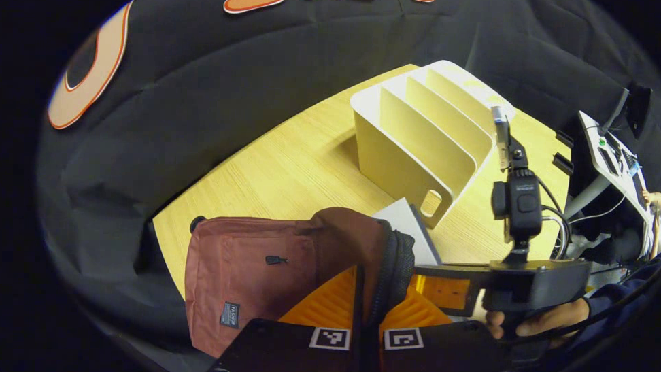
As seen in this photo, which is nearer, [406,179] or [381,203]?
[406,179]

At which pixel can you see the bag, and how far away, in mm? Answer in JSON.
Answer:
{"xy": [245, 275], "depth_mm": 278}

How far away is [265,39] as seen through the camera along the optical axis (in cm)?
30.3

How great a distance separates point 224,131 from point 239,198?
17.3 cm

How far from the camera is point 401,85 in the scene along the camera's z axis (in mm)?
378

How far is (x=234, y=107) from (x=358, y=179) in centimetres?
31.9

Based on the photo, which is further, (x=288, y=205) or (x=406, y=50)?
(x=406, y=50)

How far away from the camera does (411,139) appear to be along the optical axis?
0.381 metres

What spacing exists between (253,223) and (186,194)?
313mm

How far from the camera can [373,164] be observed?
396 mm

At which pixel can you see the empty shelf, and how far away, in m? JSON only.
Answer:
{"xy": [419, 139], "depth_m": 0.364}

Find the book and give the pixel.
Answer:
(410, 229)

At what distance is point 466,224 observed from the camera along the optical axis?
1.194 ft

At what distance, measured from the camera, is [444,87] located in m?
0.402

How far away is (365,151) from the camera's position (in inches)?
15.24

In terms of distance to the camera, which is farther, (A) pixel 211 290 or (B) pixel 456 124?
(B) pixel 456 124

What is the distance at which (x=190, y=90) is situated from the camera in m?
0.294

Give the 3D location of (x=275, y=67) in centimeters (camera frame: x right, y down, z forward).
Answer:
(-12.3, -27.4, 37.8)

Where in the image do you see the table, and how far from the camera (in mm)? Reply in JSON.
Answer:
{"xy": [286, 166], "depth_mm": 492}

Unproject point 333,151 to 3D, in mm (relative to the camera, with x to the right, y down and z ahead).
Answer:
(6, -92, 502)

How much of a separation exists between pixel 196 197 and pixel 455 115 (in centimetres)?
61.9
